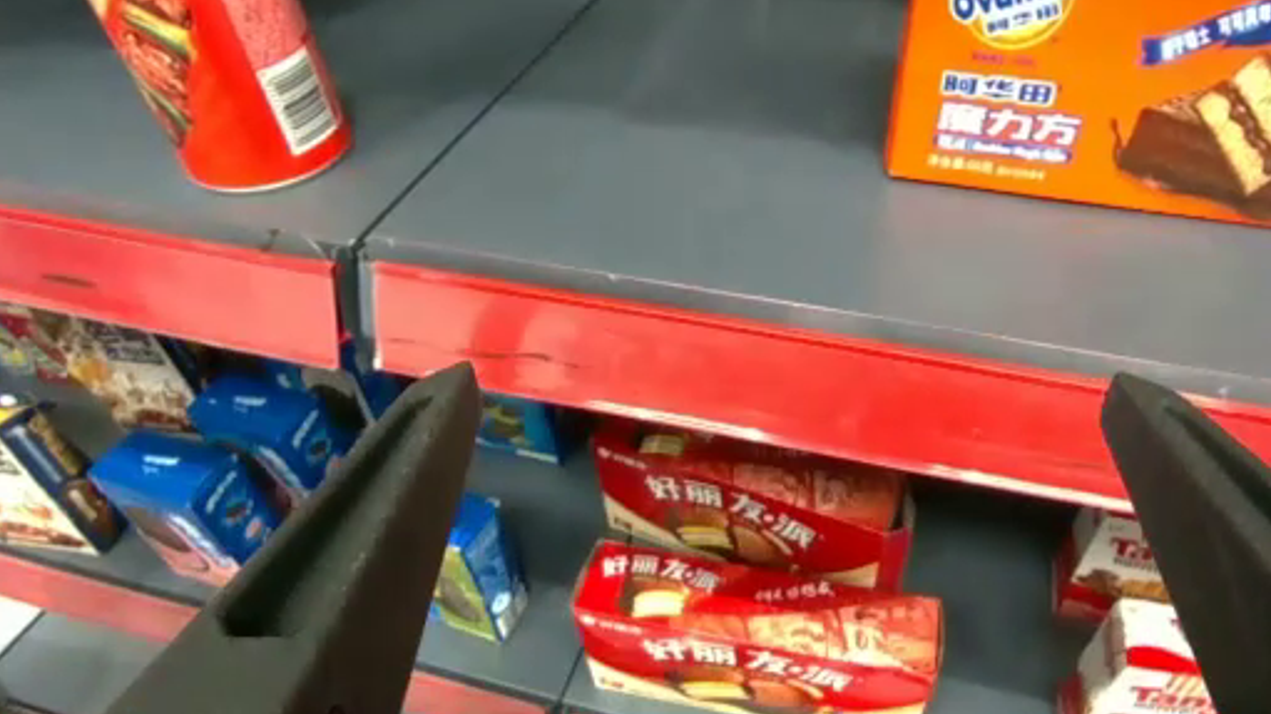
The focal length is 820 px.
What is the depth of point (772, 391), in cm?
27.8
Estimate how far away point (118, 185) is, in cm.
33.3
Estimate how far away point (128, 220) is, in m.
0.330
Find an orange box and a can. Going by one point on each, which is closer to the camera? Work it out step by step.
Orange box: at (1249, 98), depth ≈ 26.6 cm
Can: at (205, 28), depth ≈ 30.1 cm
Comparison: 26.6 < 30.1
Closer to the camera: orange box
